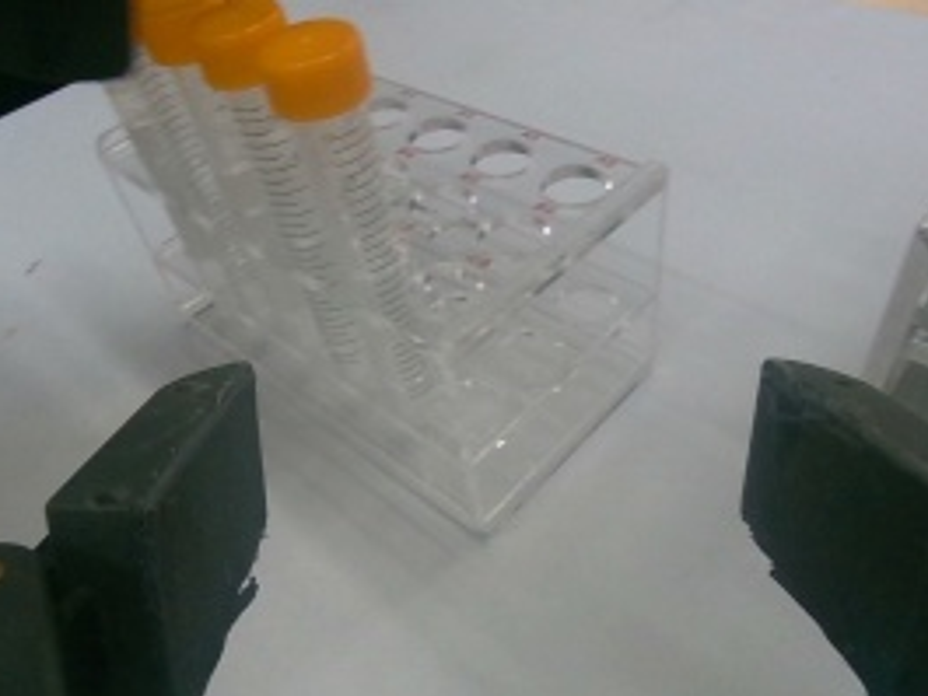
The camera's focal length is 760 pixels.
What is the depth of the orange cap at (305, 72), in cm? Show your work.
True span ~ 1.9 cm
Edges: (268, 83), (363, 56)
Span in pixels = sqrt((363 - 268)**2 + (83 - 56)**2) = 99 px
Distance = focal length * true span / span in pixels = 760 * 1.9 / 99 = 14.6 cm
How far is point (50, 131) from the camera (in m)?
0.41
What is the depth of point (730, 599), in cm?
19.0
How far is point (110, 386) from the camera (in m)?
0.27
